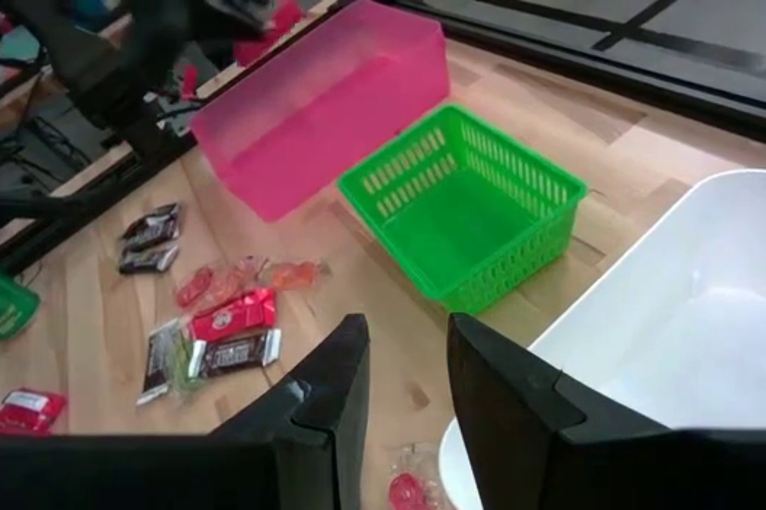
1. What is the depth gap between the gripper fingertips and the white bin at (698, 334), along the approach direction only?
Around 4.7 in.
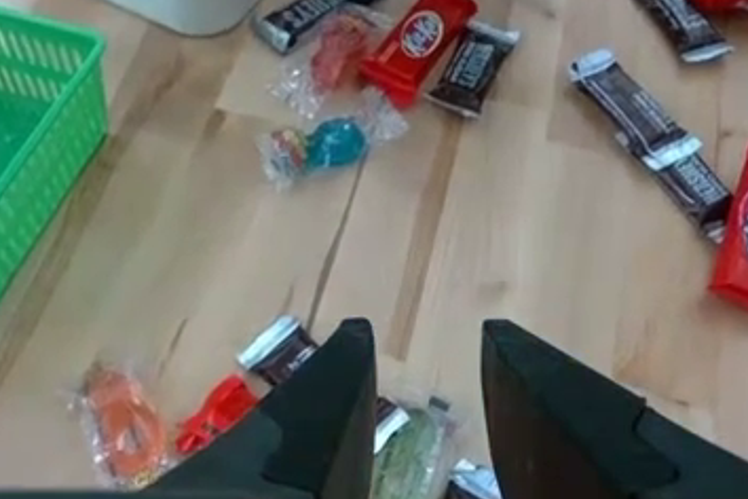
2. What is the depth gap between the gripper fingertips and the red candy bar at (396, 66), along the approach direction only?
Around 11.0 in.
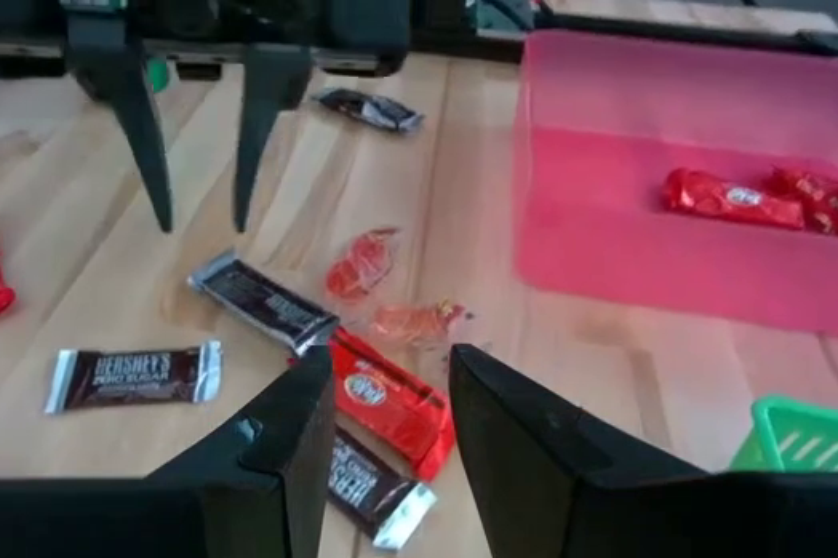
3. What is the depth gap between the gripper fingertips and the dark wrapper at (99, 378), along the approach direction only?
Around 4.5 in.
